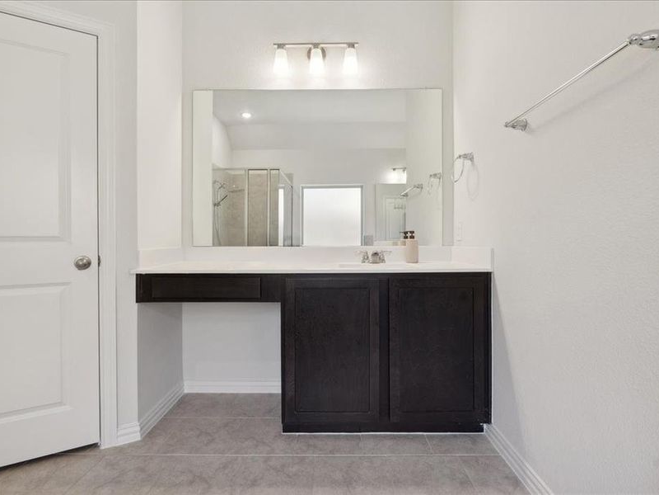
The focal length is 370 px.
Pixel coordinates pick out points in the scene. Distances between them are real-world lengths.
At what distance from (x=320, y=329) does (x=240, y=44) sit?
1.87 metres

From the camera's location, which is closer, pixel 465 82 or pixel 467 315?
pixel 467 315

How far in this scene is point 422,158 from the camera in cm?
237

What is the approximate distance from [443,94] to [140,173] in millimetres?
1856

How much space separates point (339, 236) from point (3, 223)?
1663mm

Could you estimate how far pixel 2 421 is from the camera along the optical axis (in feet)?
5.10

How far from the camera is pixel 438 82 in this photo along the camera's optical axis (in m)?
2.35

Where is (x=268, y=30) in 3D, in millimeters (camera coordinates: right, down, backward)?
(-393, -1392, -2354)

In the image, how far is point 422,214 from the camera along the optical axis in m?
2.35

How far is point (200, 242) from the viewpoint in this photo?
237cm

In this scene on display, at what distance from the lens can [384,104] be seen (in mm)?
2375

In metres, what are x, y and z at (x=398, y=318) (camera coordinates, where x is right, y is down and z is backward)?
(0.34, 0.35, -1.79)

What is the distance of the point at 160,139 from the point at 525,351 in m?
2.10

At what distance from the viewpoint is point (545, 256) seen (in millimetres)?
1333

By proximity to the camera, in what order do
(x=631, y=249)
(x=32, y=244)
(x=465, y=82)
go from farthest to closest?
(x=465, y=82) > (x=32, y=244) > (x=631, y=249)

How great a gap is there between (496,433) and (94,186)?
2211 mm

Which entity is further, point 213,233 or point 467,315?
point 213,233

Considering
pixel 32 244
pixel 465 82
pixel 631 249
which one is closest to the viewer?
pixel 631 249

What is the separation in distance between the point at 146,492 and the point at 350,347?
3.32ft

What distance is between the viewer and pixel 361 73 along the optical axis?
7.79 feet

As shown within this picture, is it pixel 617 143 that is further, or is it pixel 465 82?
pixel 465 82

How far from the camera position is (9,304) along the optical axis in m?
1.56

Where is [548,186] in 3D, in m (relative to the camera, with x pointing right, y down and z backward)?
(0.78, -0.22, -1.31)
